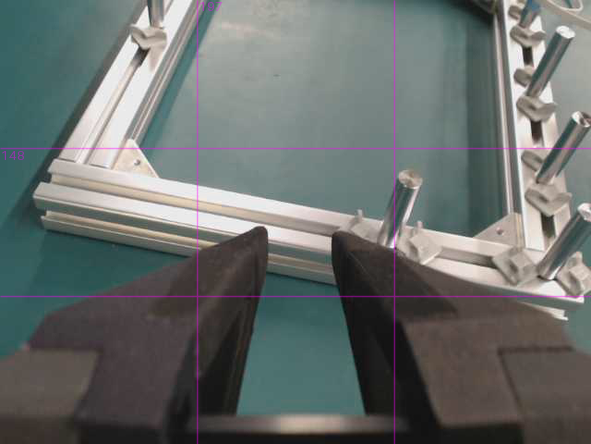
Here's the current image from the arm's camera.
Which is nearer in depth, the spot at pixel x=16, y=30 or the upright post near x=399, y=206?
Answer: The upright post near x=399, y=206.
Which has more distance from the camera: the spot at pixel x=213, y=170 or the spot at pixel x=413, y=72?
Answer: The spot at pixel x=413, y=72.
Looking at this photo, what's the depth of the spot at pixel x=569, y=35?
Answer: Around 36.5cm.
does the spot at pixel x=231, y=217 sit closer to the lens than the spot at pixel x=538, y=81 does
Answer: Yep.
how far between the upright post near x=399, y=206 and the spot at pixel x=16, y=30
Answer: Around 33.6cm.
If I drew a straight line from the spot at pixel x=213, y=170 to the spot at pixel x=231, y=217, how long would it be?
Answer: Around 5.4cm.
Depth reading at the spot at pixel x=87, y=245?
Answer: Around 34.0cm.
